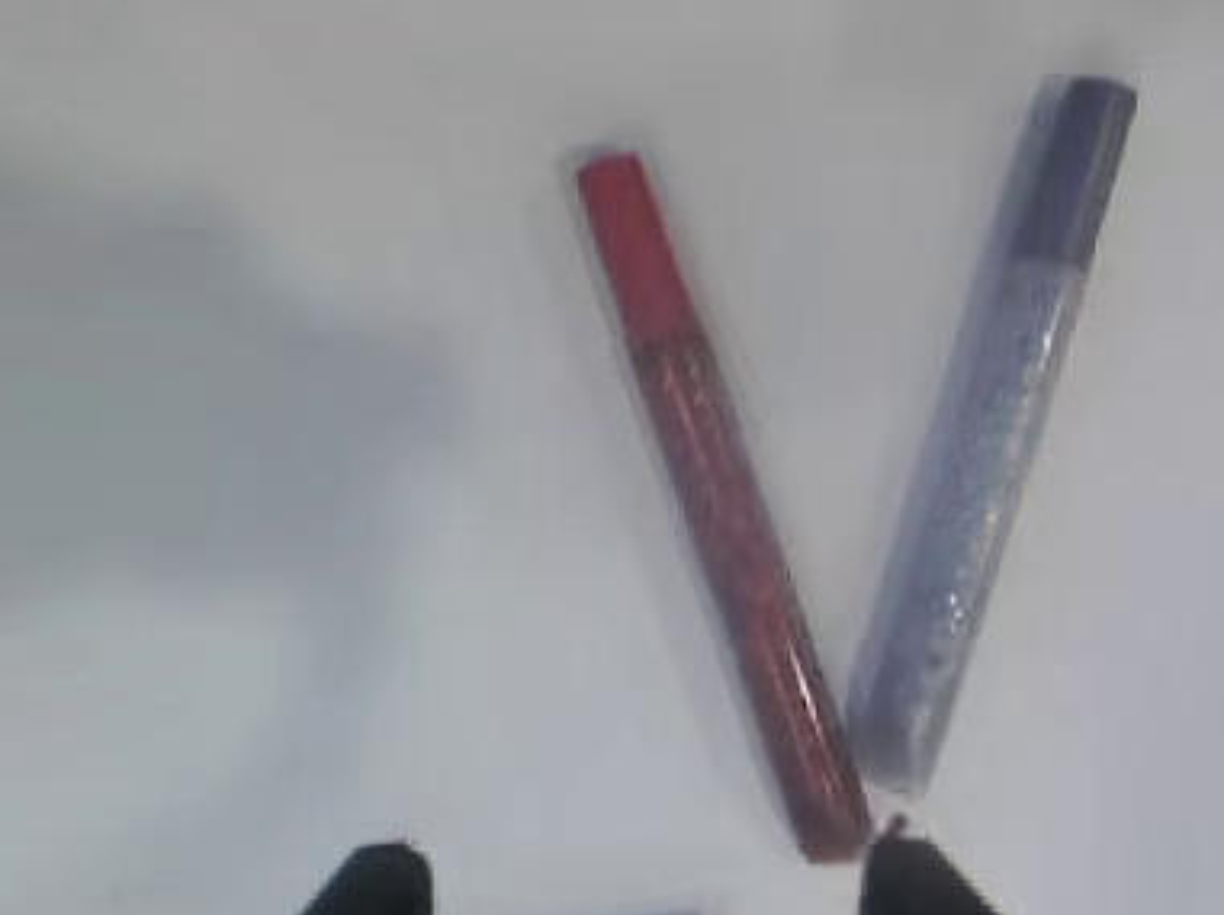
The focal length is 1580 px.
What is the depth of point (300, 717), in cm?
26.9
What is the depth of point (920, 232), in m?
0.277
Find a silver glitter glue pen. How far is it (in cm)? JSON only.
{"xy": [991, 412], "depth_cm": 27.2}
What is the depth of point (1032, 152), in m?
0.278
